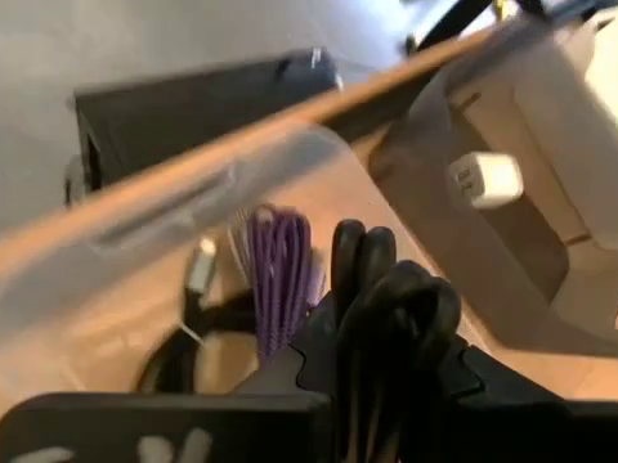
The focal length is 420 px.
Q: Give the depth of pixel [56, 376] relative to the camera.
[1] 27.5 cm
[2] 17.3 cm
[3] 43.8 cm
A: 2
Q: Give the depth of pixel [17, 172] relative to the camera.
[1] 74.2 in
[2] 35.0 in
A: 2
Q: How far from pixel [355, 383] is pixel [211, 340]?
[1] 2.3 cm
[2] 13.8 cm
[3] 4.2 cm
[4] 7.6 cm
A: 2
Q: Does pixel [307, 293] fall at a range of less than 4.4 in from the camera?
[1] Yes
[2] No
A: 2
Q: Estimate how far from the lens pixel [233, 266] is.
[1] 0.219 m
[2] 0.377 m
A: 1
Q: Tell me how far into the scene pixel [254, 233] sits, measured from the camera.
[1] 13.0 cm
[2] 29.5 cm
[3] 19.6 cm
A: 3
